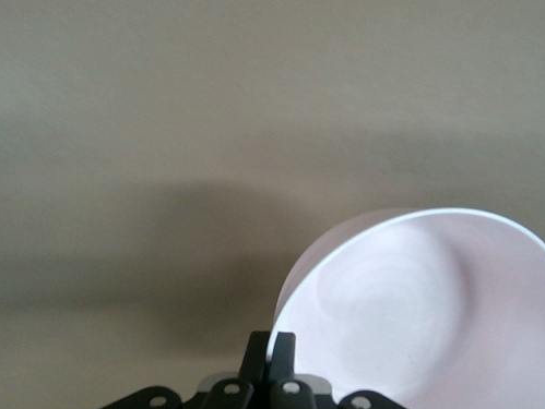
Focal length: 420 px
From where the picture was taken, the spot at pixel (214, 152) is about 26.5 cm away.
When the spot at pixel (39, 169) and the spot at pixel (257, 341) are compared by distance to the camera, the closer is the spot at pixel (257, 341).
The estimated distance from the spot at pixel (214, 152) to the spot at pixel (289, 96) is 5.8 cm.
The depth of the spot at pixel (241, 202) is 27.3 cm.
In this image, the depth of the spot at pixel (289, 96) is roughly 26.6 cm.
